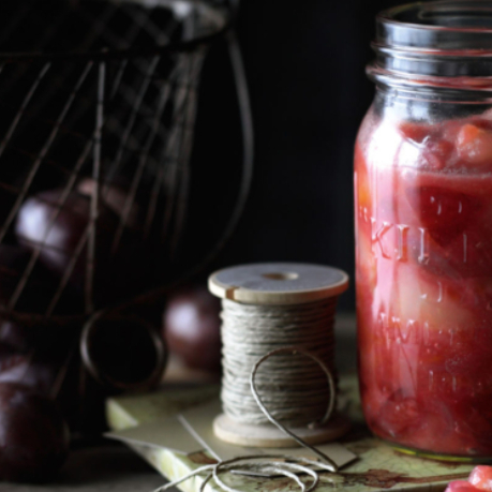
The distance of the dark plum at (x=73, y=243) from the spool of twine at (x=279, y=354) is about 9.9 centimeters.
Tip to tip, the dark plum at (x=73, y=243) measures about 5.7 centimeters.
The dark plum at (x=73, y=243) lies at roughly 66.9 centimeters from the camera.
Physically, the spool of twine at (x=279, y=354) is about 6.8 centimeters in length.
